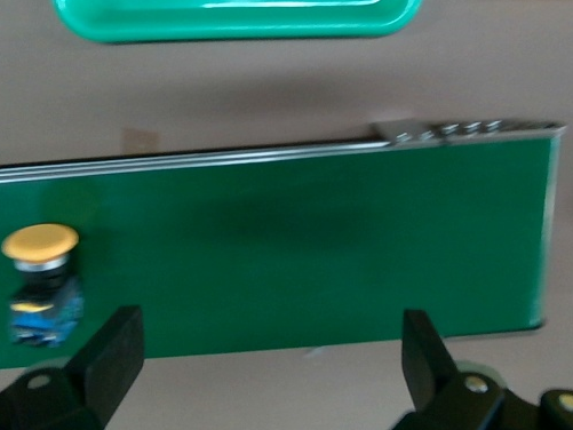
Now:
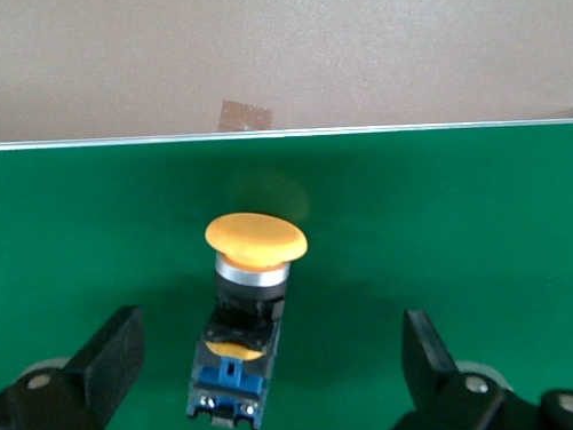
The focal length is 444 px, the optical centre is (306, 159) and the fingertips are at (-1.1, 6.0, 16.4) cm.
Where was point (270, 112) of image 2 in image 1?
[158, 134]
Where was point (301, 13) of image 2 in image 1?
[169, 67]
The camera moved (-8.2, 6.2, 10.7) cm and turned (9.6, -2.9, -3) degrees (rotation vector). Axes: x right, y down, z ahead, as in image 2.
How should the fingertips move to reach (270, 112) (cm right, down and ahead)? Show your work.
Match in image 1: (158, 134)
Lens distortion: small
Without the rotation = (158, 134) rotated by (-9.6, 2.9, 3) degrees = (182, 201)
Disparity in y = 201 − 112 = 89 px
Pixels from centre = 201 − 159 = 42 px
Depth = (focal length × move down − pixels from centre × move ahead) / disparity = (444 × 6.2 − 42 × 10.7) / 89 = (2752.8 − 449.4) / 89 = 2303.4 / 89 = 25.9 cm
Right of the camera = (x − centre x) × depth / focal length = (270 − 306) × 25.9 / 444 = -2.1 cm
Down from the camera = (y − centre y) × depth / focal length = (112 − 159) × 25.9 / 444 = -2.7 cm
From the fingertips = (right, down, depth) − fingertips = (-2.1, -2.7, 25.9) − (-1.1, 6.0, 16.4) = (-1.0, -8.7, 9.5) cm
If I closed now, would that point be between the fingertips? no
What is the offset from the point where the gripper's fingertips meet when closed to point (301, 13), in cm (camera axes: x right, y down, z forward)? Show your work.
Match in image 1: (169, 67)
Lens distortion: small
Without the rotation = (169, 67) rotated by (-9.6, 2.9, 3) degrees = (199, 137)
Disparity in y = 137 − 13 = 124 px
Pixels from centre = 137 − 159 = -22 px
Depth = (focal length × move down − pixels from centre × move ahead) / disparity = (444 × 6.2 − (-22) × 10.7) / 124 = (2752.8 − (-235.4)) / 124 = 2988.2 / 124 = 24.1 cm
Right of the camera = (x − centre x) × depth / focal length = (301 − 306) × 24.1 / 444 = -0.3 cm
Down from the camera = (y − centre y) × depth / focal length = (13 − 159) × 24.1 / 444 = -7.9 cm
From the fingertips = (right, down, depth) − fingertips = (-0.3, -7.9, 24.1) − (-1.1, 6.0, 16.4) = (0.8, -13.9, 7.7) cm
If I closed now, would that point be between the fingertips? no
